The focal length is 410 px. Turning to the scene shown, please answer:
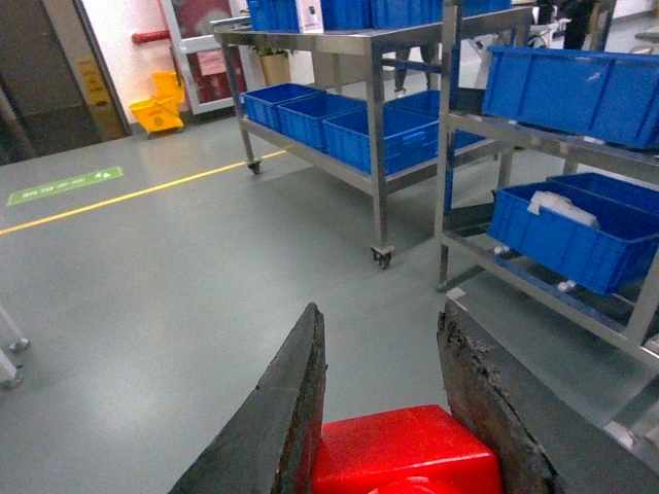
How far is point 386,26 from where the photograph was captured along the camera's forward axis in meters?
1.657

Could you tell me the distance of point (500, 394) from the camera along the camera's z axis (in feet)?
0.227

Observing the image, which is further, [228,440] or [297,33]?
[297,33]

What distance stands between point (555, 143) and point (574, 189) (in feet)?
1.704

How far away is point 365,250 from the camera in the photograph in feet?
6.333

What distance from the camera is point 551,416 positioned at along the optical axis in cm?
6.3

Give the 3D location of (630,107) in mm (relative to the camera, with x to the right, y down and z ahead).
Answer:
(627, -318, 871)

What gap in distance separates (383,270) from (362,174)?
0.415m

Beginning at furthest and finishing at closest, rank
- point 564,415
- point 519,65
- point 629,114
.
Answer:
point 519,65 > point 629,114 > point 564,415

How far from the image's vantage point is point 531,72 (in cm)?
104.4

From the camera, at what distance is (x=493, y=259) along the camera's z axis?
4.300 feet

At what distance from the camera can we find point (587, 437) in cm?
6.0

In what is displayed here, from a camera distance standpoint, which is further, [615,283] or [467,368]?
[615,283]

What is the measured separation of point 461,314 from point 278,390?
41 millimetres

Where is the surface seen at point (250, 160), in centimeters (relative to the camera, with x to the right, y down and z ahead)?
(-58.6, -66.7, 284.4)

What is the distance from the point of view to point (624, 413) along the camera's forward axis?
1.124m

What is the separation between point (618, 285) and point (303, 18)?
1.579m

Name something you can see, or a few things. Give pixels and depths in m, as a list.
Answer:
- red block (402, 454): 0.074 m
- shelf (376, 154): 1.515 m
